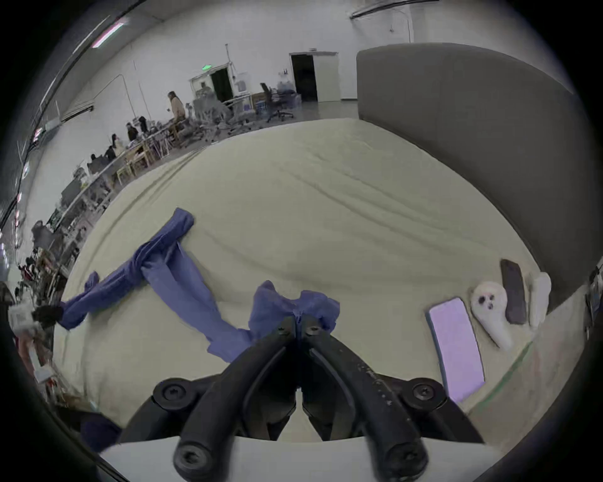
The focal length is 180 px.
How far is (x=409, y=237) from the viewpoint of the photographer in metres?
0.321

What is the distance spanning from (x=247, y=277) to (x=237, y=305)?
0.054m

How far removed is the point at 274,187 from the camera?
0.480 m

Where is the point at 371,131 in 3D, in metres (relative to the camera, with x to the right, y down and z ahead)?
(0.384, -0.605, 0.807)

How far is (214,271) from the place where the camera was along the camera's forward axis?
318 millimetres

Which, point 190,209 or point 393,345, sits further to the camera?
point 190,209

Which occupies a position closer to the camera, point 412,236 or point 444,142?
point 412,236

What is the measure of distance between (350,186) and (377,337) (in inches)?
14.35

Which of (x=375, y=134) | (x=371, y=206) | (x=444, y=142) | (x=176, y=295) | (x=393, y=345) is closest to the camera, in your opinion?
(x=393, y=345)

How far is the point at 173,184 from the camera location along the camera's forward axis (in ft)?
2.050

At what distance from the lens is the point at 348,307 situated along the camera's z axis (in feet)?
0.824

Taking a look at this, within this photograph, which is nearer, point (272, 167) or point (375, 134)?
point (272, 167)

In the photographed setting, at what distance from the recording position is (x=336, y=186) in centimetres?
45.4

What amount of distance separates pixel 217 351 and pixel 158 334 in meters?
0.161

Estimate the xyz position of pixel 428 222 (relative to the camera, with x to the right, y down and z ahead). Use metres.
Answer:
(0.292, -0.045, 0.342)

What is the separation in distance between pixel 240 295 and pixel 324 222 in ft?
0.719

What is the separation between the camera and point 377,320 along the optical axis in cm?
23.2

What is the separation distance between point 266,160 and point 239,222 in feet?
1.115

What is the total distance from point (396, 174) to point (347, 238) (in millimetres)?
326

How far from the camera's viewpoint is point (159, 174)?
802mm

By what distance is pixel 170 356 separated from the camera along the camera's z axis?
217mm

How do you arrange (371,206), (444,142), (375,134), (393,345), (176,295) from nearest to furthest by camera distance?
(393,345) < (176,295) < (371,206) < (444,142) < (375,134)

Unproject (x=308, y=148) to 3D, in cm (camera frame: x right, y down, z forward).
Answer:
(2.7, -37.9, 66.3)
